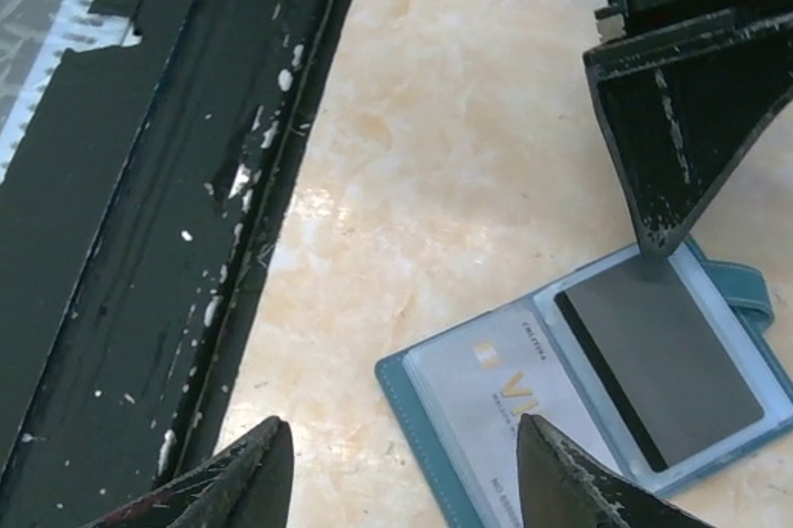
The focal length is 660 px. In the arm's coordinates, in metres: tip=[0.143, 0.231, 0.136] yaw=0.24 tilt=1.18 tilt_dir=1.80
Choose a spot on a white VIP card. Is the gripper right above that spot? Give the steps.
White VIP card: at (486, 371)
Going straight down, the gripper lands at: (400, 489)
Offset right in the picture ≈ 0.035 m
Offset up in the picture ≈ 0.047 m
Picture right, in the arm's axes = (cos(yaw), sin(yaw)) = (cos(0.24), sin(0.24)) = (0.971, 0.238)
Picture up, in the arm's axes = (-sin(yaw), cos(yaw)) = (-0.238, 0.971)
Move = offset right · picture right + offset up · picture up = 0.035 · (0.971, 0.238) + 0.047 · (-0.238, 0.971) = (0.023, 0.054) m
New position = tip + move = (0.143, 0.231) + (0.023, 0.054) = (0.166, 0.285) m
Length of the move = √(0.023² + 0.054²) = 0.059 m
Lined up (within 0.02 m)? 0.059 ≥ 0.02, so no
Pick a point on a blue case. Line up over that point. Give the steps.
Blue case: at (738, 282)
Going straight down, the gripper lands at: (400, 489)
Offset right in the picture ≈ 0.146 m
Offset up in the picture ≈ 0.087 m
Picture right, in the arm's axes = (cos(yaw), sin(yaw)) = (cos(0.24), sin(0.24)) = (0.971, 0.238)
Picture up, in the arm's axes = (-sin(yaw), cos(yaw)) = (-0.238, 0.971)
Move = offset right · picture right + offset up · picture up = 0.146 · (0.971, 0.238) + 0.087 · (-0.238, 0.971) = (0.121, 0.119) m
New position = tip + move = (0.143, 0.231) + (0.121, 0.119) = (0.264, 0.350) m
Length of the move = √(0.121² + 0.119²) = 0.170 m
Already lined up (within 0.02 m)? 0.170 ≥ 0.02, so no
